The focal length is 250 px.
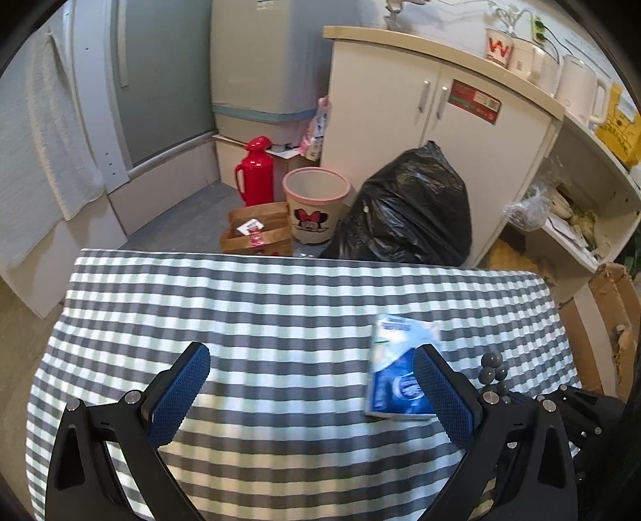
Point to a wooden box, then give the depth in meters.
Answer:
(257, 235), 0.625 meters

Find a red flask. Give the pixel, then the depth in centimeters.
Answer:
(254,172), 80.1 centimeters

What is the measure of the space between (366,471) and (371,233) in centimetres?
64.3

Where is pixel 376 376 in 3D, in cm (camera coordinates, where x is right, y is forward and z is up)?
(4.2, 14.5, -6.5)

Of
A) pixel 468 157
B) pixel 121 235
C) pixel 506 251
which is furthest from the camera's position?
pixel 121 235

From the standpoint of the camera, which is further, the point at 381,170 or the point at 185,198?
the point at 185,198

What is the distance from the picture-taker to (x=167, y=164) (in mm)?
913

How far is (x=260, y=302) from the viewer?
0.630 ft

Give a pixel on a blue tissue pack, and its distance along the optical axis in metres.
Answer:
(395, 373), 0.144 metres

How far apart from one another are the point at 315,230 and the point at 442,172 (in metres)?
0.478

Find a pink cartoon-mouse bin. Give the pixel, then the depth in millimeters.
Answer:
[317, 204], 784 millimeters

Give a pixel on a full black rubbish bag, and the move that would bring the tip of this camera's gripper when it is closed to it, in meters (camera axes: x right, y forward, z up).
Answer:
(409, 213), offset (0.274, 0.505, 0.207)

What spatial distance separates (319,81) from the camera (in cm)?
69.9

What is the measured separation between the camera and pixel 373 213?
67.8 centimetres

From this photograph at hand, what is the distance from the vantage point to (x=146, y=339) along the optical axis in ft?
0.518

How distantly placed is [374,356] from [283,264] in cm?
11.1

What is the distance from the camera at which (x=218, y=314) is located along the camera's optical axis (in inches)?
7.08

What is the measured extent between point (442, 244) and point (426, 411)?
0.604 m

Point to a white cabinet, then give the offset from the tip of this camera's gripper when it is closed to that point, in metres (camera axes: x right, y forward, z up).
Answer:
(433, 108), offset (0.347, 0.388, 0.504)

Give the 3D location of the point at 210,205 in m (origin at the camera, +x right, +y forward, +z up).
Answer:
(-0.486, 1.093, 0.336)

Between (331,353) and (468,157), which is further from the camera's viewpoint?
(468,157)

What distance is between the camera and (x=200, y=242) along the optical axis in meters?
0.942

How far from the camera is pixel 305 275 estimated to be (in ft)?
0.695
